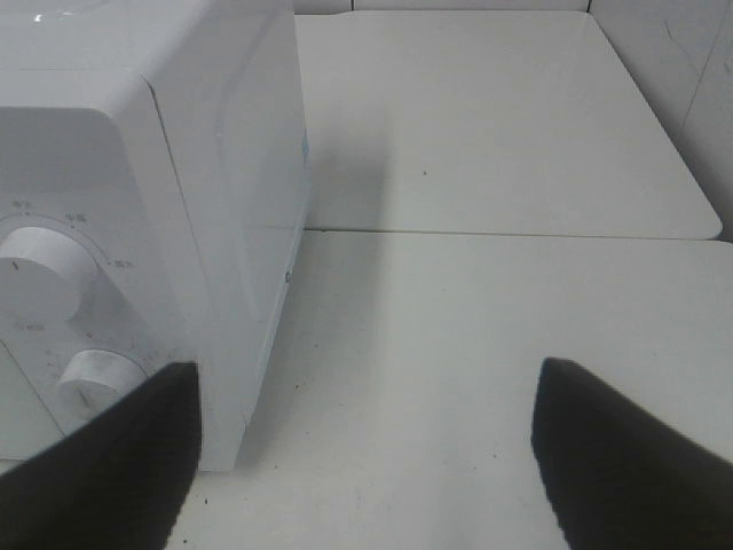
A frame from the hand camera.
<question>The microwave at (139, 229) to point (345, 250), how far in cm?</question>
<answer>Around 30.6 centimeters, point to point.</answer>
<question>Point (189, 427) to point (204, 225), how far in cm?</question>
<answer>Around 17.7 centimeters, point to point.</answer>
<question>Point (45, 128) to point (203, 515), how far in cm?</question>
<answer>Around 24.1 centimeters, point to point.</answer>
<question>Point (132, 266) to point (310, 315), how far in cm?</question>
<answer>Around 23.6 centimeters, point to point.</answer>
<question>Which is more close to camera, the microwave at (139, 229) or point (203, 515)?</question>
<answer>Looks like the microwave at (139, 229).</answer>
<question>Point (204, 225) is how far from the camera in cm?</question>
<answer>The depth is 27.7 centimeters.</answer>
